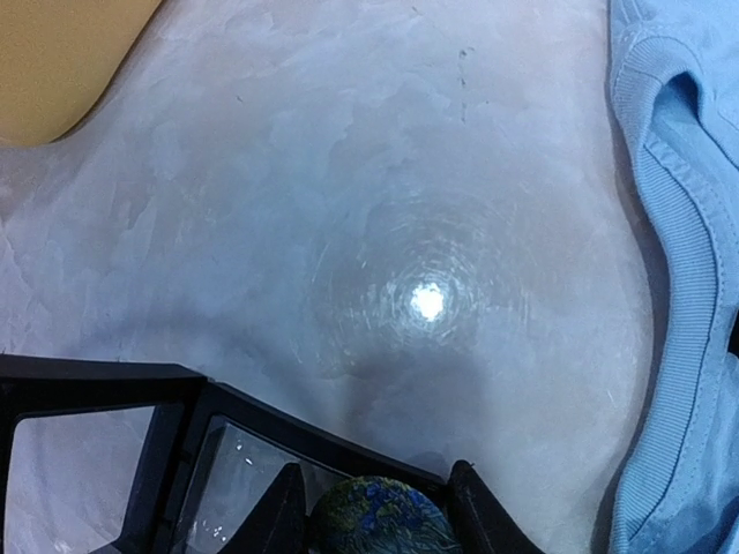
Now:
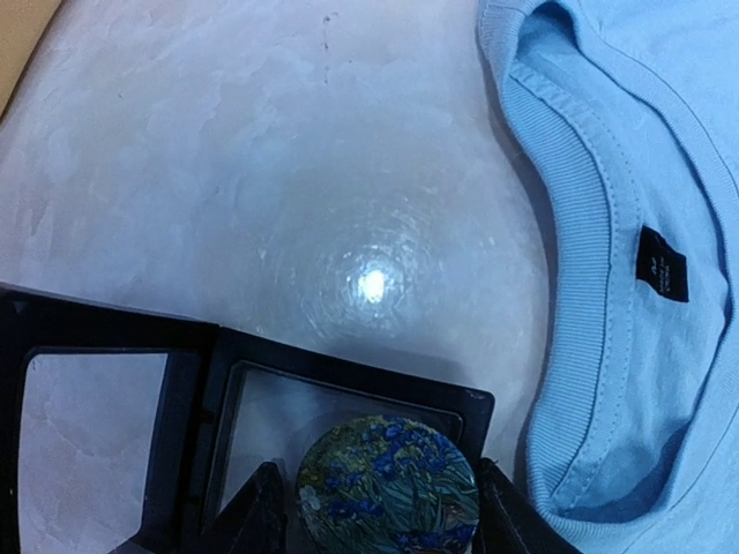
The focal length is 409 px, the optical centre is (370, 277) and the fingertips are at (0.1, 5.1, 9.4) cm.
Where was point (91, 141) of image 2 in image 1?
[204, 141]
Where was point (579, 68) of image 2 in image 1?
[697, 139]
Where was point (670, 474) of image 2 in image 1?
[727, 537]
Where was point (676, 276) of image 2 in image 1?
out of view
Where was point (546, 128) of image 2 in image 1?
[670, 200]
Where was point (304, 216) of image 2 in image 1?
[433, 255]
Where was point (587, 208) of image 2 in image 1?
[699, 283]
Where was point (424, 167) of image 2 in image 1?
[552, 223]
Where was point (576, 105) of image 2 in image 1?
[697, 179]
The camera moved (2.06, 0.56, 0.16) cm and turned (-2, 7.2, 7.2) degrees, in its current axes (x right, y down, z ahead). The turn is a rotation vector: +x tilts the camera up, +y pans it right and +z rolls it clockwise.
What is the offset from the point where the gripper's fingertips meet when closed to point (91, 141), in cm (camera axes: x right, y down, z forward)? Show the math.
In image 1: (204, 141)
Lens distortion: too large to triangulate
Depth by eye ~ 11.5 cm
Right of the camera ~ -9.8 cm
Down from the camera ~ -4.8 cm
Offset = (right, down, depth) - fingertips = (-9.8, -4.8, 11.5) - (0.1, 5.1, 9.4) = (-9.9, -9.9, 2.1) cm
If I closed now, would that point be between the fingertips? no
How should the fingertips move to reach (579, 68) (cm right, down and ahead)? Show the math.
In image 1: (697, 139)
Lens distortion: too large to triangulate
Depth by eye ~ 10.7 cm
Right of the camera ~ 6.7 cm
Down from the camera ~ -6.7 cm
Offset = (right, down, depth) - fingertips = (6.7, -6.7, 10.7) - (0.1, 5.1, 9.4) = (6.6, -11.8, 1.3) cm
If I closed now, would that point be between the fingertips? no
